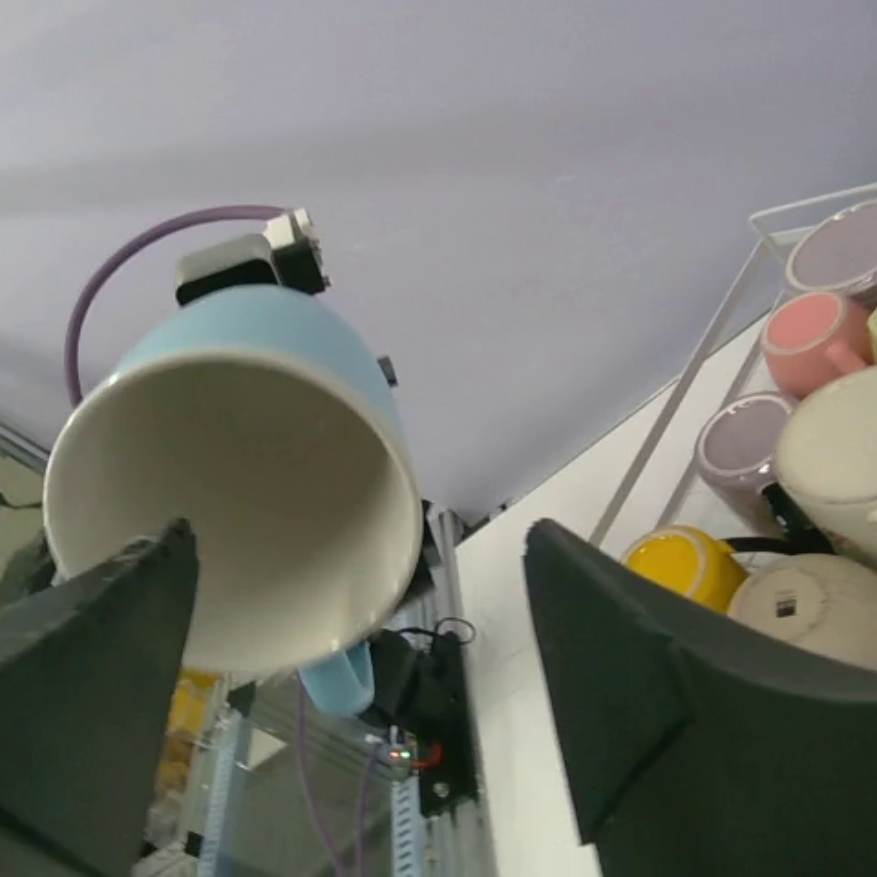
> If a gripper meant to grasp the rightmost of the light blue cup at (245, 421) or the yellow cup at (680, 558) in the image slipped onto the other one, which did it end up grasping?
the light blue cup
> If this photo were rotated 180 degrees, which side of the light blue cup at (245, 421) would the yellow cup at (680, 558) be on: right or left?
left
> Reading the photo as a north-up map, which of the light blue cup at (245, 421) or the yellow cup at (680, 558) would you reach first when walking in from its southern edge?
the yellow cup
